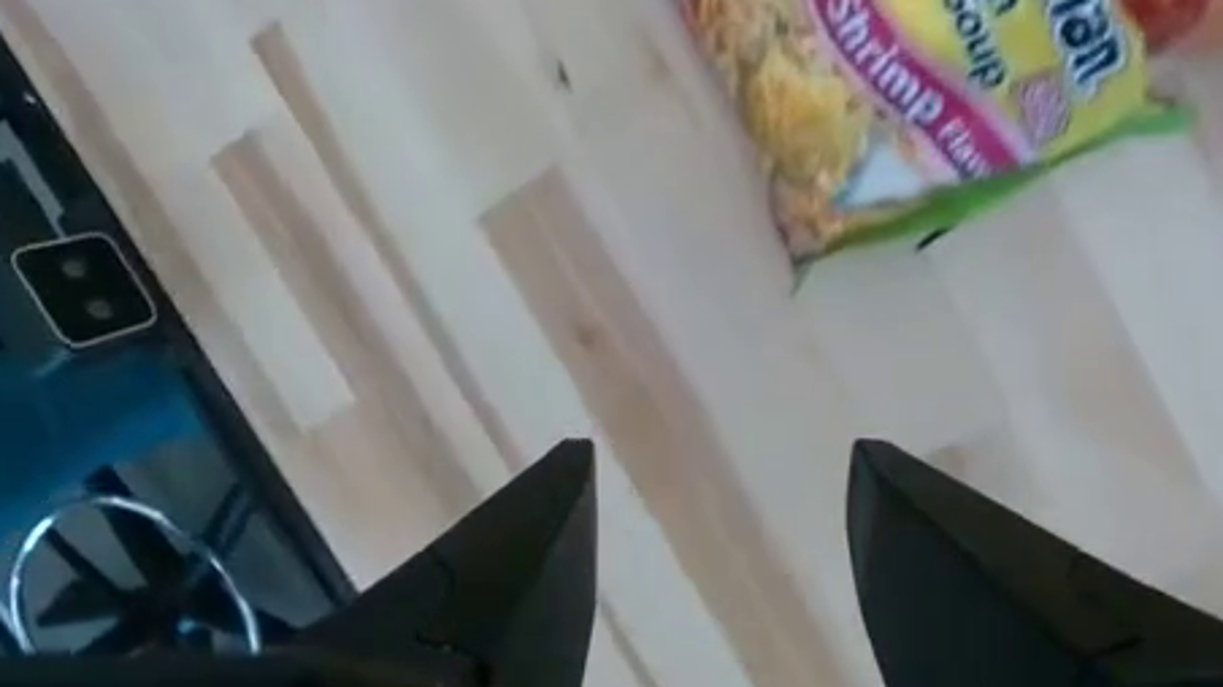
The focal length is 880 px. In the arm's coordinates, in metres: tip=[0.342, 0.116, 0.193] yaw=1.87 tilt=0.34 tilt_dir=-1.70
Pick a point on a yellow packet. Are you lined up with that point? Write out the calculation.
Yellow packet: pixel (918, 36)
Going straight down, the gripper lands at: (855, 262)
Error right in the picture ≈ 0.017 m
Error up in the picture ≈ 0.067 m
Picture right, in the arm's axes = (cos(yaw), sin(yaw)) = (cos(1.87), sin(1.87)) = (-0.295, 0.956)
Picture up, in the arm's axes = (-sin(yaw), cos(yaw)) = (-0.956, -0.295)
Move = error right × picture right + error up × picture up = 0.017 × (-0.295, 0.956) + 0.067 × (-0.956, -0.295) = (-0.069, -0.004) m
New position = tip + move = (0.342, 0.116) + (-0.069, -0.004) = (0.273, 0.112) m
Length of the move = √((-0.069)² + (-0.004)²) = 0.069 m
Lined up (within 0.02 m)? 0.069 ≥ 0.02, so no
